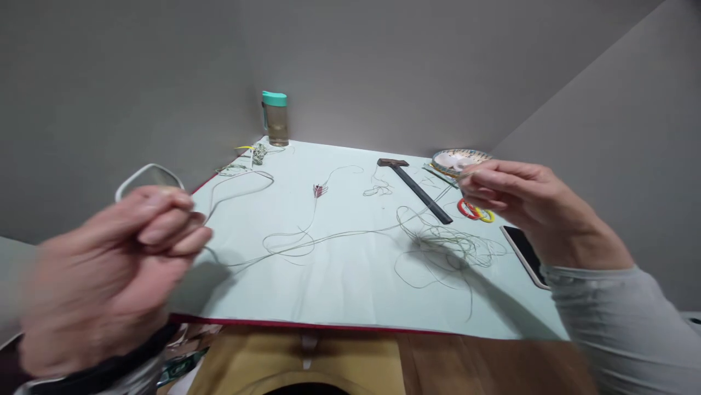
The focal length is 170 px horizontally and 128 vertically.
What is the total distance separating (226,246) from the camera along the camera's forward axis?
0.890 ft

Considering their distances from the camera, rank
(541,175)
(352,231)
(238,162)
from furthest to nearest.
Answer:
(238,162), (352,231), (541,175)

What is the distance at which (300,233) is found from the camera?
0.31 meters

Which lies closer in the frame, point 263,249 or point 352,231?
point 263,249

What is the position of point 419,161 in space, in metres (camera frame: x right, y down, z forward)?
(0.277, -0.167, 0.616)

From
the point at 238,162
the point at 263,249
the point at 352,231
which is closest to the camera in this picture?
the point at 263,249

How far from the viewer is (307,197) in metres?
0.39

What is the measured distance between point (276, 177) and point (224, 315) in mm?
333

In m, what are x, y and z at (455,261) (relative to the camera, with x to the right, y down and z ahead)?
(0.208, 0.156, 0.317)

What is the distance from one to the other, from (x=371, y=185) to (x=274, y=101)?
38.0 cm

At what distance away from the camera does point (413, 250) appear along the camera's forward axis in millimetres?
318

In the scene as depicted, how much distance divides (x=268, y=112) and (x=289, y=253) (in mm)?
521

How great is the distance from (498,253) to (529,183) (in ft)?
0.98

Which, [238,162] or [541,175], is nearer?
[541,175]

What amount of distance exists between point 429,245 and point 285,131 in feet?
1.86

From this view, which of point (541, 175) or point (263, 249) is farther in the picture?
point (263, 249)

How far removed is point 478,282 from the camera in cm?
29.0

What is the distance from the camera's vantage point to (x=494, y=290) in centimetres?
28.3

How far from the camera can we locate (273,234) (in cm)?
30.0

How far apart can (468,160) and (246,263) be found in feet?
2.31

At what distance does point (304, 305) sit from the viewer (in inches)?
8.72

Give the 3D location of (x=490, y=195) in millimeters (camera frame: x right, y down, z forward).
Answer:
(162, -2, 189)

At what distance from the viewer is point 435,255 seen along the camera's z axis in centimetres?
31.8
